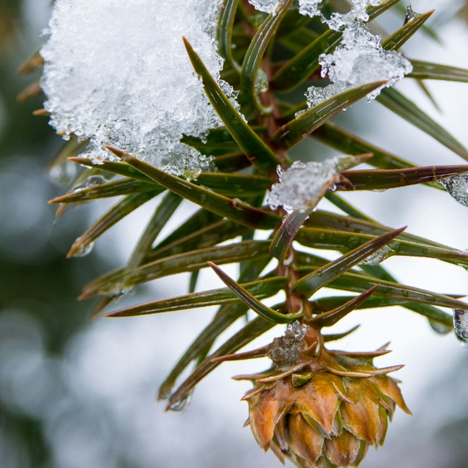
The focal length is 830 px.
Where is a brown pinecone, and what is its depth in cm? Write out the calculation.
Pixel: (321, 405)
Edges: (249, 405), (405, 405)
Size in pixels = 405 - 249 = 156 px
Actual size ~ 2.6 cm
Distance = focal length * actual size / size in pixels = 830 * 2.6 / 156 = 13.8 cm
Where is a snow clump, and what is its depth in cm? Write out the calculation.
Pixel: (358, 65)
Edges: (305, 92), (395, 51)
Size in pixels = sqrt((395 - 305)**2 + (92 - 51)**2) = 99 px
Actual size ~ 1.6 cm
Distance = focal length * actual size / size in pixels = 830 * 1.6 / 99 = 13.4 cm
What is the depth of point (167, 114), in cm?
14.4
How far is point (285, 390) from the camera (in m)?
0.139
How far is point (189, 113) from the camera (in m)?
0.144
